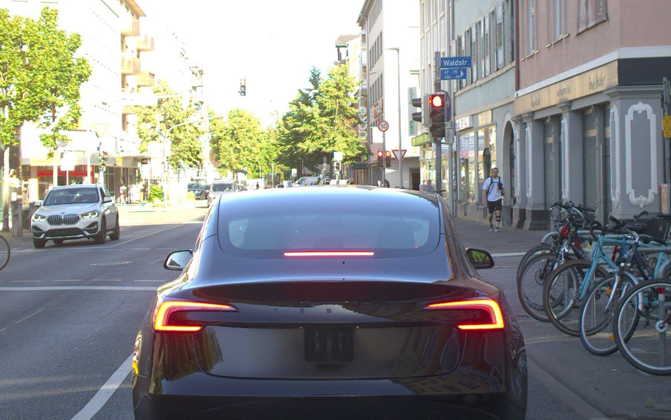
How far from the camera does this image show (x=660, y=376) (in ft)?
33.1

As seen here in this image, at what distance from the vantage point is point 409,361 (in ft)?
18.9

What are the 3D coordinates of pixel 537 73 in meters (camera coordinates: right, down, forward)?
(5.72, -3.82, 38.46)

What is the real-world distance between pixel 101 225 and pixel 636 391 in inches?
1030

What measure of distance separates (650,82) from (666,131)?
102 cm

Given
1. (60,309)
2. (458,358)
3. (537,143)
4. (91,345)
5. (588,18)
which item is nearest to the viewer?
(458,358)

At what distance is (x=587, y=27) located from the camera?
31639 mm

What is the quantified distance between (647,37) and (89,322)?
52.9 ft

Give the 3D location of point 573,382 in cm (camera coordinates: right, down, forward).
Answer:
(177, 127, 1012)

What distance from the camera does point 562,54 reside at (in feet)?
114

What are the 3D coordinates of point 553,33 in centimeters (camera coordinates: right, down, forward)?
(576, -462, 3584)

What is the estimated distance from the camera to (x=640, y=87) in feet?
89.0

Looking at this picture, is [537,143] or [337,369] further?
[537,143]

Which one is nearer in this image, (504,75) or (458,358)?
(458,358)

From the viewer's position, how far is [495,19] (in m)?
46.2

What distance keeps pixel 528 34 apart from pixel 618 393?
30788 mm

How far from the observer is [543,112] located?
3709 centimetres

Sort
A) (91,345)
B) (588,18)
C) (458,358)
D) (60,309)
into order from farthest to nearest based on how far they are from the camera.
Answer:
(588,18) > (60,309) > (91,345) > (458,358)

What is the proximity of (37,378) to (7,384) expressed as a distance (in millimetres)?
260

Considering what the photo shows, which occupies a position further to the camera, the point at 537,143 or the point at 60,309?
the point at 537,143

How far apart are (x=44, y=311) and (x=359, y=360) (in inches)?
420

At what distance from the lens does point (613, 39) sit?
95.5 feet

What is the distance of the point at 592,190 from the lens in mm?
32330
